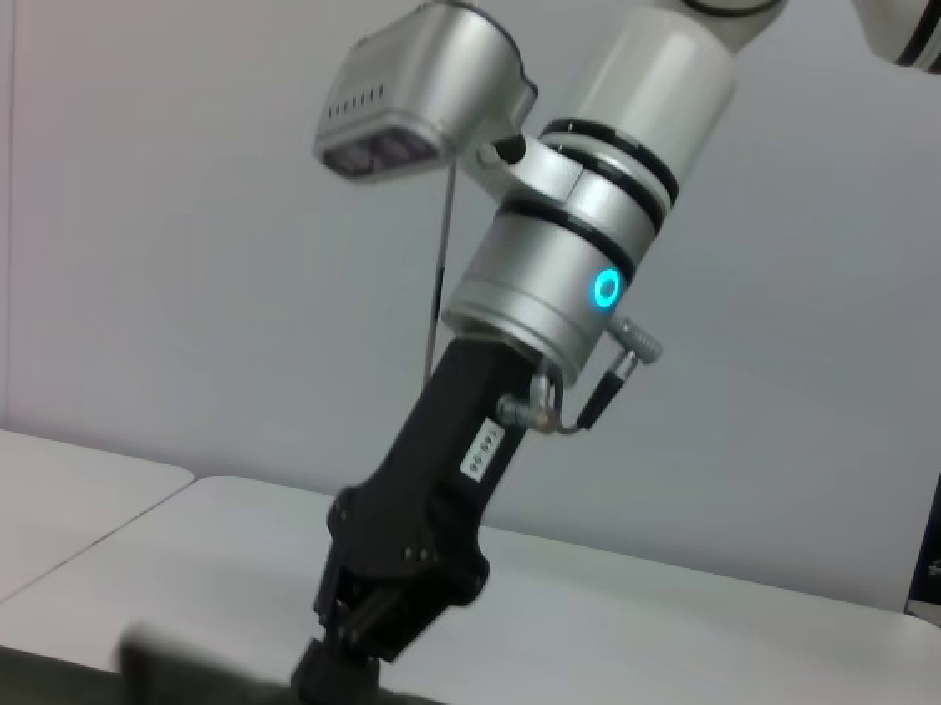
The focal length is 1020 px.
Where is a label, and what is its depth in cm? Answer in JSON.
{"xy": [485, 443], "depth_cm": 41.1}
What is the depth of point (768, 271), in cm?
76.3
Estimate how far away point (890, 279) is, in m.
0.747
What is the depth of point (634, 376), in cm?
80.1
